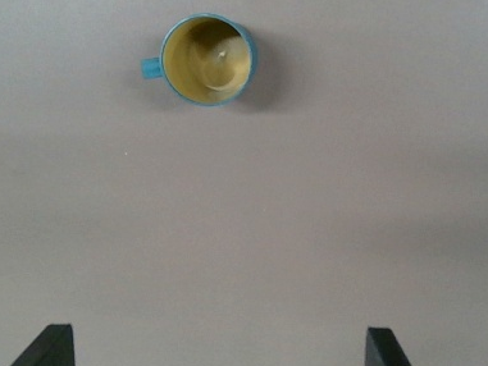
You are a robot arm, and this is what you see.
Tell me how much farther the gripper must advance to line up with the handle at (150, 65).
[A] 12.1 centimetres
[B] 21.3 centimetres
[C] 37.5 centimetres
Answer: C
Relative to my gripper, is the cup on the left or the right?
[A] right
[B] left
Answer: B
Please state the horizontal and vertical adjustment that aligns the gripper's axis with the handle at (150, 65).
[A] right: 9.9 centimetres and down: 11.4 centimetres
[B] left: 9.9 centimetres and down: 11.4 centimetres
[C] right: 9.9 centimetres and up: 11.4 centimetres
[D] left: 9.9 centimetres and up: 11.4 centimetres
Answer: D
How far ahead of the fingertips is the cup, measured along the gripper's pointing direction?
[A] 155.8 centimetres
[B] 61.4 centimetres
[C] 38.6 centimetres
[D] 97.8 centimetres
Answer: C
